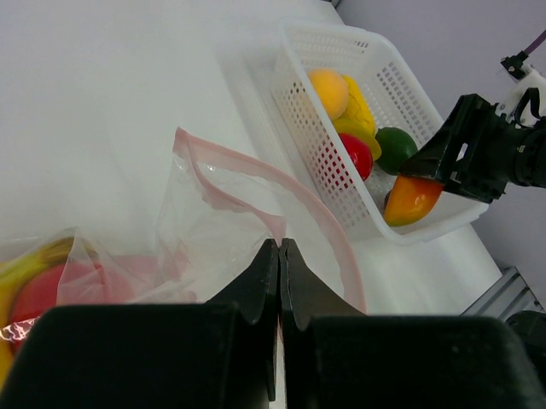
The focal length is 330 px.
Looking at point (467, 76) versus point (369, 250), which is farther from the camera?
point (467, 76)

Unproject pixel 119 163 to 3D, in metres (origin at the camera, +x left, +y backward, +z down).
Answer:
(0.171, -0.360, -0.046)

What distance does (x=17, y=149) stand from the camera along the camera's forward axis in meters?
0.32

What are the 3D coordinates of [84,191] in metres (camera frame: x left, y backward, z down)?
(0.192, -0.330, -0.014)

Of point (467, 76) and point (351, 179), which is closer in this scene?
point (351, 179)

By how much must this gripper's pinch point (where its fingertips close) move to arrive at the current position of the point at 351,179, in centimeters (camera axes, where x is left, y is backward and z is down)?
(-8.3, -22.5, -4.8)

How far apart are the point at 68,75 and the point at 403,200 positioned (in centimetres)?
42.8

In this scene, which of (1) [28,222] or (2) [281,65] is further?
(2) [281,65]

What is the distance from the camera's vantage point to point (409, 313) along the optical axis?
0.47 metres

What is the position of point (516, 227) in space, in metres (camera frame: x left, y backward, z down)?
(-0.456, -0.628, 0.043)

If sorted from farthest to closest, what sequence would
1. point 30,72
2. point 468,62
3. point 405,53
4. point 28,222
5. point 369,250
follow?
point 405,53, point 468,62, point 369,250, point 30,72, point 28,222

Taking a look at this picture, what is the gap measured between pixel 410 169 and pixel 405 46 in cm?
42.6

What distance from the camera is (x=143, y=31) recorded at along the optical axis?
45.8 centimetres

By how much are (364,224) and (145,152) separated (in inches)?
10.54

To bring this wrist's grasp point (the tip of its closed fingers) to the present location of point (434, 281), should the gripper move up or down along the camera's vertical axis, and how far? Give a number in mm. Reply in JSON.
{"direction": "down", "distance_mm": 101}

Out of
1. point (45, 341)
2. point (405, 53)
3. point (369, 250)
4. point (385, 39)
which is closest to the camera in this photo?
point (45, 341)

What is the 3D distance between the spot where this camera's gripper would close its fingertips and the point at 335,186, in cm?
28.8

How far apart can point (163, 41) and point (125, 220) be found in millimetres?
280

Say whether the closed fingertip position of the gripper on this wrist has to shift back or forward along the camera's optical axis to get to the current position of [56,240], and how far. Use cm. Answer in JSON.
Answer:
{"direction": "forward", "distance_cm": 13.7}

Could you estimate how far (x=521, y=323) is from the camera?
0.38 metres

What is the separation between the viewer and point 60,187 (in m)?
0.32

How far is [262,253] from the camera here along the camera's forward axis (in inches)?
4.87

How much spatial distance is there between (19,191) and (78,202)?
0.05 meters

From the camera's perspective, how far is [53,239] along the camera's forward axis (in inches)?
11.50

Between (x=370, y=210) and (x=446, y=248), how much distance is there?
290mm

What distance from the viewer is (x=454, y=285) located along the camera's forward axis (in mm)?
539

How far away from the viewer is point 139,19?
0.47 meters
